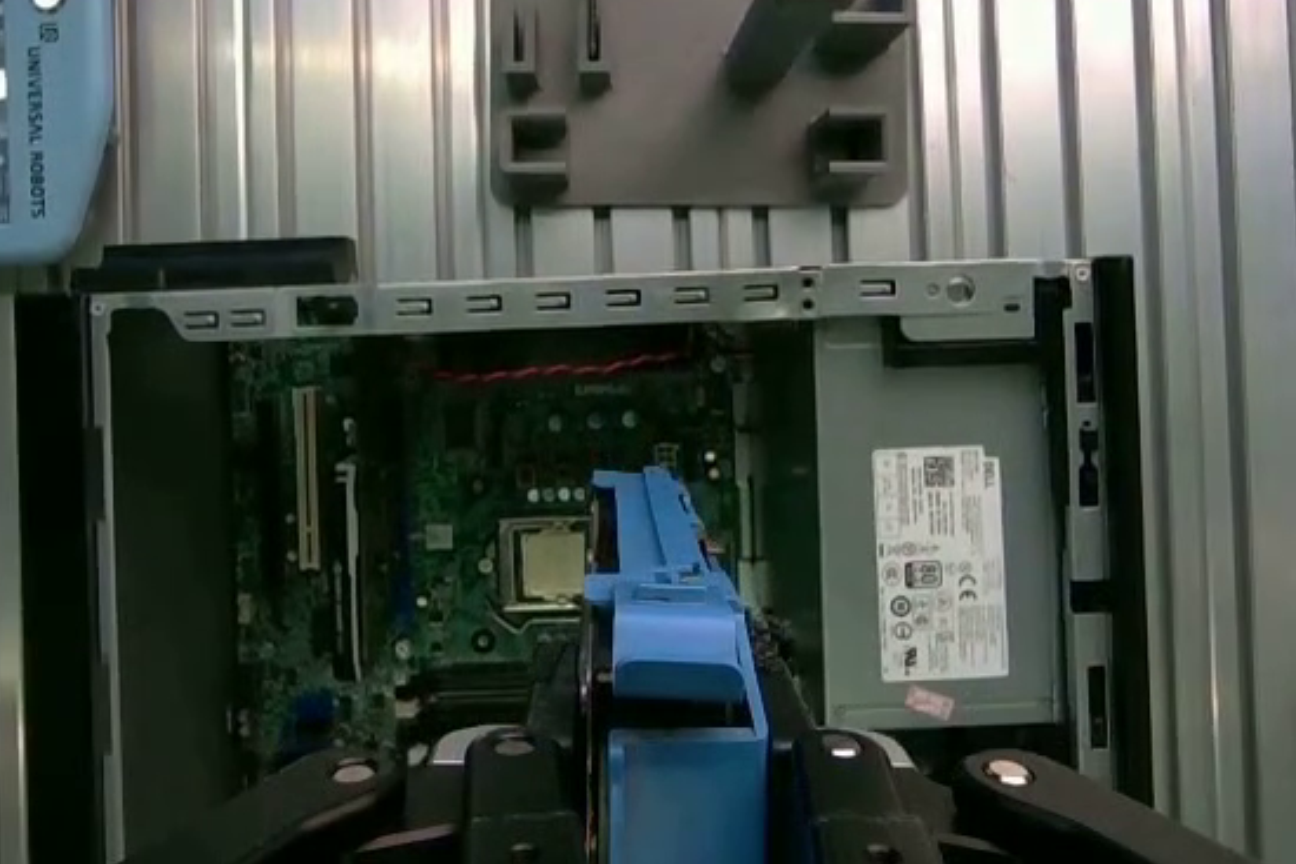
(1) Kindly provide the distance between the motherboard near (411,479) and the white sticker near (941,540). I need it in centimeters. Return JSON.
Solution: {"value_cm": 25}
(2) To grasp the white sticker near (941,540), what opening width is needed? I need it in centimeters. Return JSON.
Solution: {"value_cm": 4}
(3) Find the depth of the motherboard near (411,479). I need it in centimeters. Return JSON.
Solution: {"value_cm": 45}
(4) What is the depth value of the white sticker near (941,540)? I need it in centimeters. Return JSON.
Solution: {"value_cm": 31}
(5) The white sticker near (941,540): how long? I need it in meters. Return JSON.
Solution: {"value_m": 0.08}
